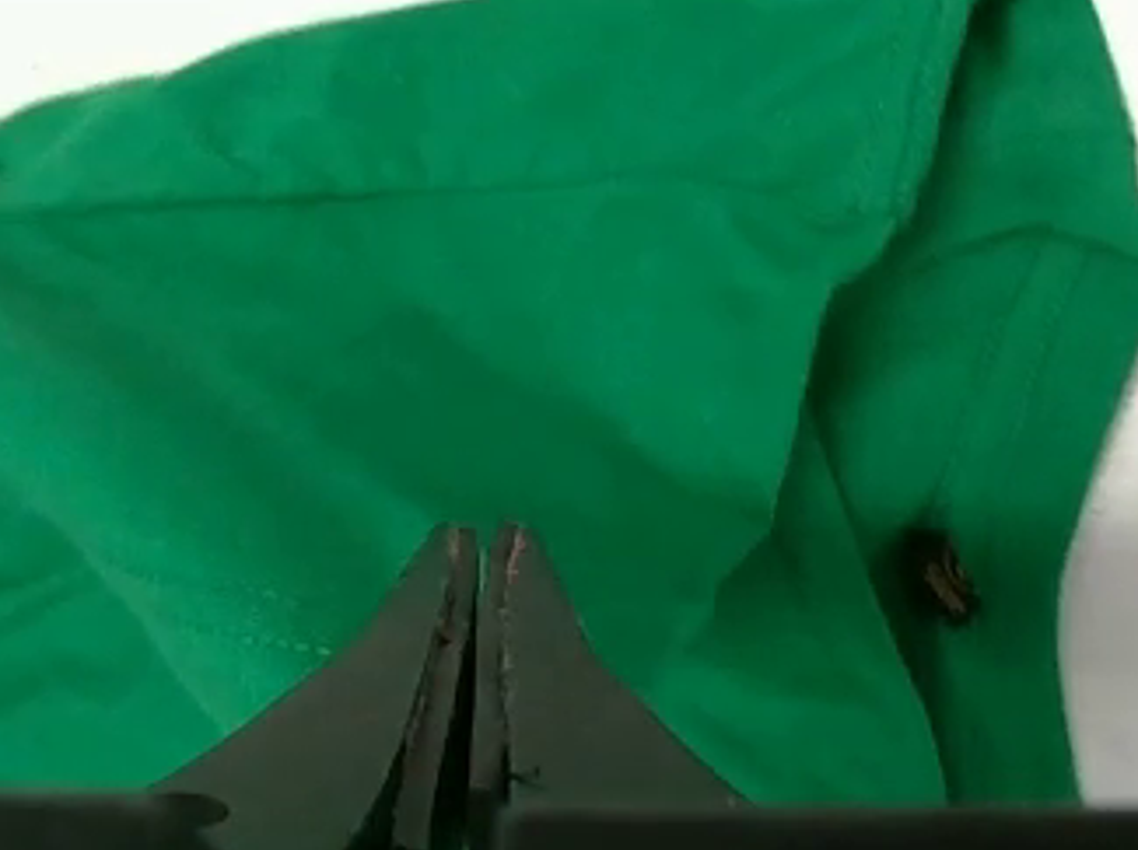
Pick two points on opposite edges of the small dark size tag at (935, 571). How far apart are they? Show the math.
True size ~ 1.9 cm
Edges: (917, 534), (962, 625)
Size in pixels = sqrt((962 - 917)**2 + (625 - 534)**2) = 102 px
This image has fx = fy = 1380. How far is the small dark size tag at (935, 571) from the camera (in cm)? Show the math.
Depth = focal length * true size / size in pixels = 1380 * 1.9 / 102 = 25.7 cm
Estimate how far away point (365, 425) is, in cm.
29.3
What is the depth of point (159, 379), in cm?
30.0
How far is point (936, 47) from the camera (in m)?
0.23
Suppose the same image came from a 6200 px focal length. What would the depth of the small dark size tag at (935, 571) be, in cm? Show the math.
Depth = focal length * true size / size in pixels = 6200 * 1.9 / 102 = 115.5 cm
